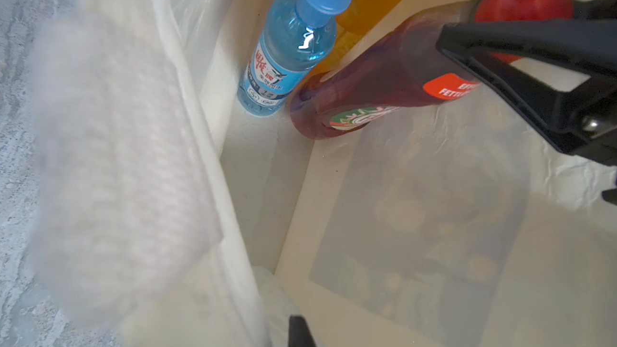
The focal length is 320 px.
To keep a tool well away from the small blue bottle at <295, 45>, on which side of the dark-red bottle at <400, 75> should it wait, right or left in the image? Right.
If a plate must go to the right of both the small blue bottle at <295, 45> and the dark-red bottle at <400, 75> in the image, which one must it go beside, the small blue bottle at <295, 45> or the dark-red bottle at <400, 75>? The dark-red bottle.
